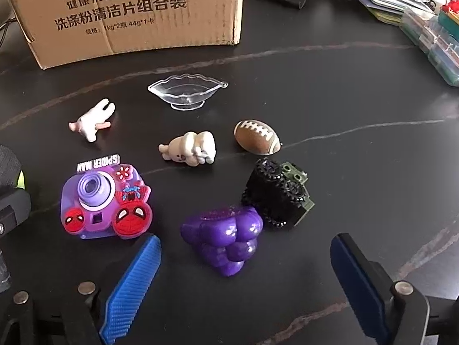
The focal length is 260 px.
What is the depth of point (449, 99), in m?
0.225
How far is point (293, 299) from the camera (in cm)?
12.4
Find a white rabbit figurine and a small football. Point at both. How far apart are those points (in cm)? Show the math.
White rabbit figurine: at (94, 120), depth ≈ 16.7 cm
Small football: at (253, 135), depth ≈ 15.8 cm
Gap across the image ≈ 12.0 cm
Depth gap = 16.7 − 15.8 = 0.9 cm
Straight-line distance = √(gap across the image² + depth gap²) = √(12.0² + 0.9²) = 12.0 cm
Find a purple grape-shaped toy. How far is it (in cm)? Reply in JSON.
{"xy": [223, 237], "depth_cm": 10.9}
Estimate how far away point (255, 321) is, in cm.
11.7
